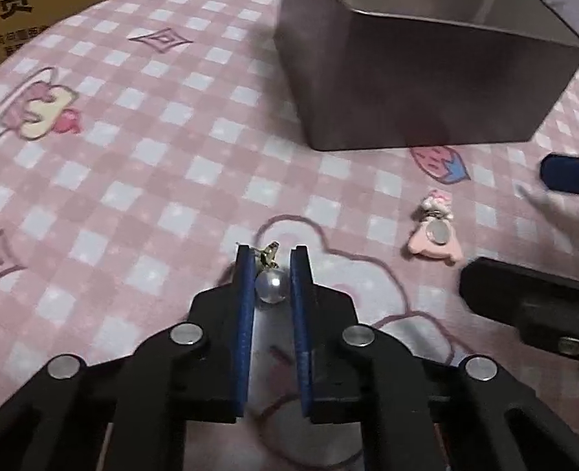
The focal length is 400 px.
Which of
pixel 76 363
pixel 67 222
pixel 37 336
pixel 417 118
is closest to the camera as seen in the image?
pixel 76 363

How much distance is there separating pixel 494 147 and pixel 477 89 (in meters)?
0.050

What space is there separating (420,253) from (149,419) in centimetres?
11.5

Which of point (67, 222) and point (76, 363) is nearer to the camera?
point (76, 363)

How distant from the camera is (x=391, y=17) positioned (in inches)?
4.42

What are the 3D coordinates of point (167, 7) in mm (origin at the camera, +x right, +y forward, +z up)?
(-74, 205, 135)

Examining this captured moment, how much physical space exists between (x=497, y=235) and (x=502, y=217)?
1.2 cm

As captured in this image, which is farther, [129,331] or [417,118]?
[417,118]

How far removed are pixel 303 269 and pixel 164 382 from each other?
0.053m

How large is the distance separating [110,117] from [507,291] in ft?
0.536

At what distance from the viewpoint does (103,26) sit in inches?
7.35

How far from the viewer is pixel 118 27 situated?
0.188m

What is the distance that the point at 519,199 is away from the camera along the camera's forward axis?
17.2 centimetres

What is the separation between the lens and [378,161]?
16.9cm

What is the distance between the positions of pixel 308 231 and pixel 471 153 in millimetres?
99

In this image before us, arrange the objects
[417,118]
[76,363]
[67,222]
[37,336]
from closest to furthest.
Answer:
1. [76,363]
2. [37,336]
3. [67,222]
4. [417,118]

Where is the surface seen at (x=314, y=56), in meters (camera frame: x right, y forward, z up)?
(0.010, 0.145, 0.069)

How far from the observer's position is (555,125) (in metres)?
0.211

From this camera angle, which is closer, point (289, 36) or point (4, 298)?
point (4, 298)

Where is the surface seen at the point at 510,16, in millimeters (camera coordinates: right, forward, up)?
(138, 190, 126)

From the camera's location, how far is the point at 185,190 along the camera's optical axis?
0.145 meters

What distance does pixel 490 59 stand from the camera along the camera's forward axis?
0.445 ft

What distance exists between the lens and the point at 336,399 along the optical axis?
7.2 cm
